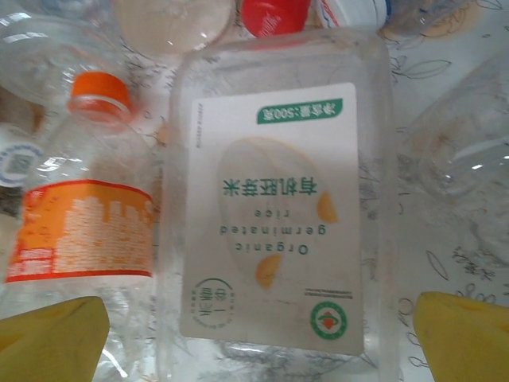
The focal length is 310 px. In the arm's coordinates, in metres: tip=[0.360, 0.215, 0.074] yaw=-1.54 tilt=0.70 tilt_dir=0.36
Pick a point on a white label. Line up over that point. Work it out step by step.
White label: at (278, 215)
Where the gripper would land: (266, 305)
Error right in the picture ≈ 0.005 m
Error up in the picture ≈ 0.029 m
Picture right, in the arm's axes = (cos(yaw), sin(yaw)) = (cos(-1.54), sin(-1.54)) = (0.031, -1.000)
Picture up, in the arm's axes = (-sin(yaw), cos(yaw)) = (1.000, 0.031)
Move = error right × picture right + error up × picture up = 0.005 × (0.031, -1.000) + 0.029 × (1.000, 0.031) = (0.029, -0.004) m
Target = tip + move = (0.360, 0.215) + (0.029, -0.004) = (0.389, 0.211) m
Distance to move = √(0.029² + (-0.004)²) = 0.029 m
Lined up to begin with (within 0.02 m)? 0.029 ≥ 0.02, so no
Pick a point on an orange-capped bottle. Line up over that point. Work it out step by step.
Orange-capped bottle: at (87, 222)
Where the gripper would land: (266, 305)
Error right in the picture ≈ -0.079 m
Error up in the picture ≈ 0.030 m
Picture right, in the arm's axes = (cos(yaw), sin(yaw)) = (cos(-1.54), sin(-1.54)) = (0.031, -1.000)
Picture up, in the arm's axes = (-sin(yaw), cos(yaw)) = (1.000, 0.031)
Move = error right × picture right + error up × picture up = -0.079 × (0.031, -1.000) + 0.030 × (1.000, 0.031) = (0.028, 0.080) m
Target = tip + move = (0.360, 0.215) + (0.028, 0.080) = (0.388, 0.295) m
Distance to move = √(0.028² + 0.080²) = 0.085 m
Lined up to begin with (within 0.02 m)? 0.085 ≥ 0.02, so no
